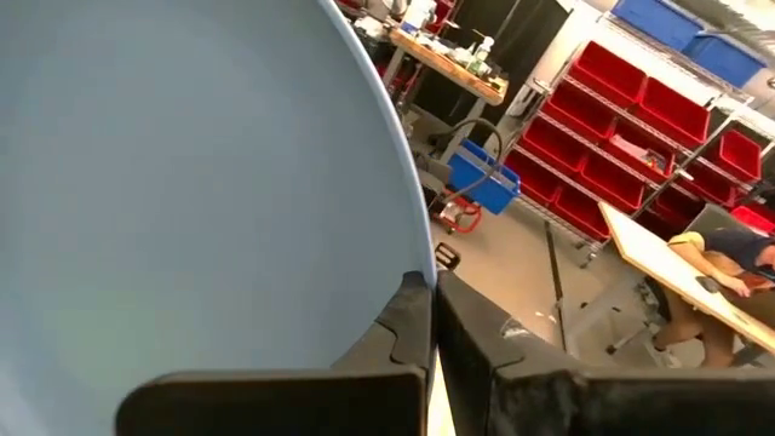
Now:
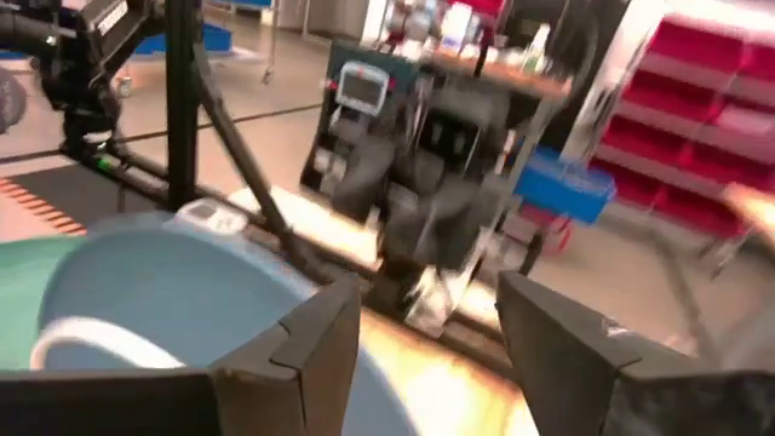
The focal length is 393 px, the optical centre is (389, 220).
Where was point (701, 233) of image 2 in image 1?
[581, 229]
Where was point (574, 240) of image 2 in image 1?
[483, 223]
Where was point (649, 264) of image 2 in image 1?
[537, 249]
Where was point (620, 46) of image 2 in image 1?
[553, 56]
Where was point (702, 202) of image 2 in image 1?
[587, 205]
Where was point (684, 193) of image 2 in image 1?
[576, 194]
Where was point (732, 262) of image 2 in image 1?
[597, 255]
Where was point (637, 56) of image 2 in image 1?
[563, 69]
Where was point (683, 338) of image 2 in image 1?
[548, 311]
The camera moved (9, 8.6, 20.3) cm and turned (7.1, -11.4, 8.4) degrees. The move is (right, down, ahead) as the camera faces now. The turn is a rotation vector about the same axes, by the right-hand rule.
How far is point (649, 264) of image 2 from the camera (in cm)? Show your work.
Match in image 1: (537, 249)
Lens distortion: small
Corrected for the turn = (537, 249) rotated by (-7.1, 11.4, -8.4) degrees = (645, 273)
Disparity in y = 273 - 264 = 9 px, too small to triangulate
Depth by eye ~ 265.5 cm
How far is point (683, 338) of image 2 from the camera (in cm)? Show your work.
Match in image 1: (548, 311)
Lens distortion: small
Corrected for the turn = (548, 311) rotated by (-7.1, 11.4, -8.4) degrees = (674, 343)
Disparity in x = 674 - 683 = -9 px, too small to triangulate
Depth by eye ~ 199.6 cm
